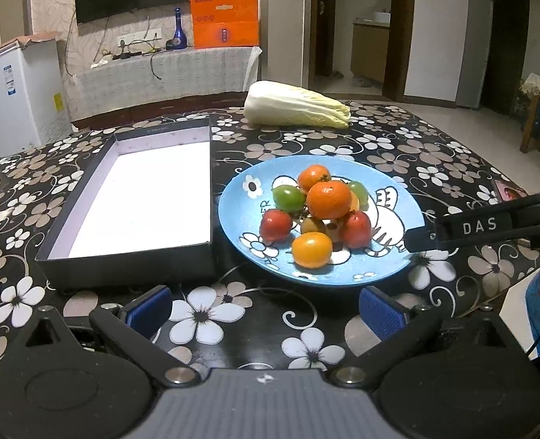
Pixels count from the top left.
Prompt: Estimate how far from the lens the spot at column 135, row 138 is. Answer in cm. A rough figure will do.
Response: around 44 cm

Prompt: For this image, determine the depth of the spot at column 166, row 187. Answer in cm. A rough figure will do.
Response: around 36 cm

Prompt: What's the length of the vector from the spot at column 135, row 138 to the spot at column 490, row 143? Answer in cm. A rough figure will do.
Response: around 264 cm

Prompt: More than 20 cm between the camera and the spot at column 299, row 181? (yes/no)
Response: yes

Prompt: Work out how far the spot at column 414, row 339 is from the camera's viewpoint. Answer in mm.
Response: around 73 mm

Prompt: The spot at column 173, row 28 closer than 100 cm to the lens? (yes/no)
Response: no

